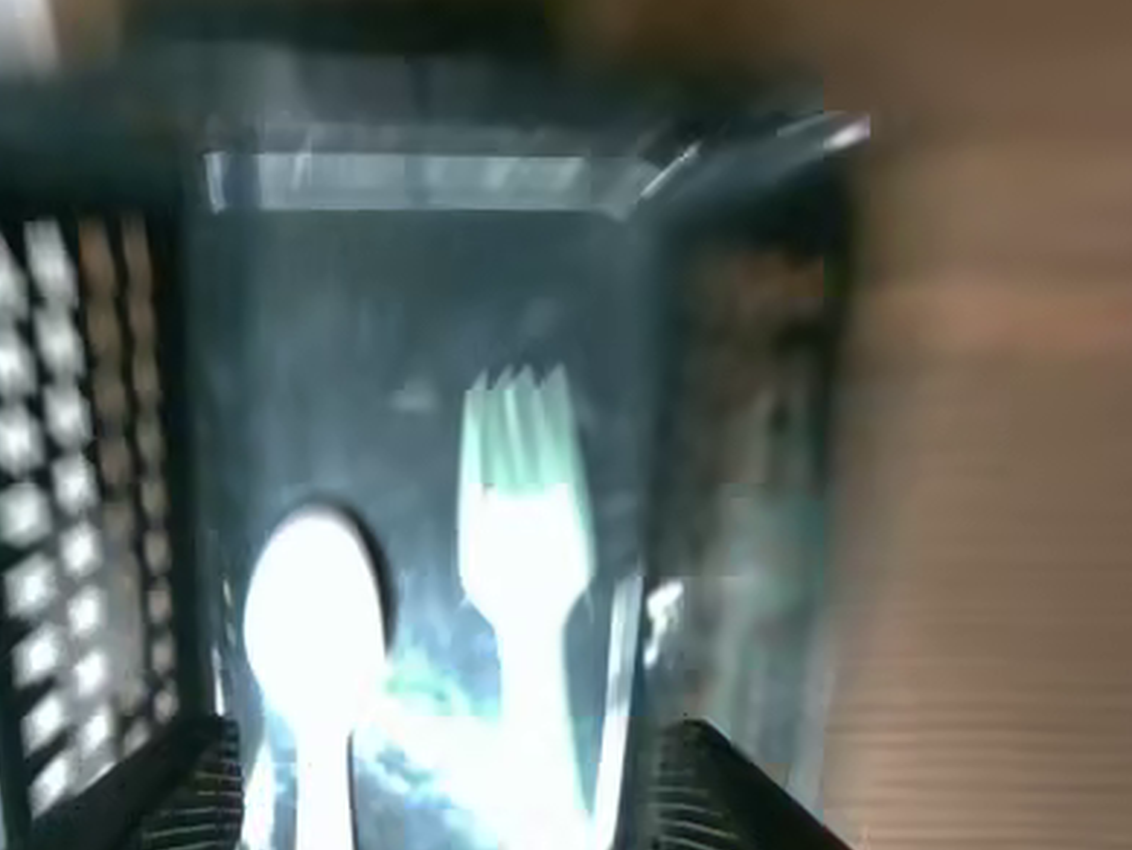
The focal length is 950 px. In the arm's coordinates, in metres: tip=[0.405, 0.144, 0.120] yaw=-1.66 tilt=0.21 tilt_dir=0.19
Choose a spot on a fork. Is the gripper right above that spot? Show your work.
Fork: at (525, 525)
Going straight down, the gripper lands at: (478, 470)
Error right in the picture ≈ 0.011 m
Error up in the picture ≈ -0.013 m
Picture right, in the arm's axes = (cos(yaw), sin(yaw)) = (cos(-1.66), sin(-1.66)) = (-0.089, -0.996)
Picture up, in the arm's axes = (-sin(yaw), cos(yaw)) = (0.996, -0.089)
Move = error right * picture right + error up * picture up = 0.011 * (-0.089, -0.996) + (-0.013) * (0.996, -0.089) = (-0.014, -0.010) m
Target = tip + move = (0.405, 0.144) + (-0.014, -0.010) = (0.391, 0.134) m
Length of the move = sqrt((-0.014)^2 + (-0.010)^2) = 0.017 m
Lined up (within 0.02 m)? 0.017 < 0.02, so yes
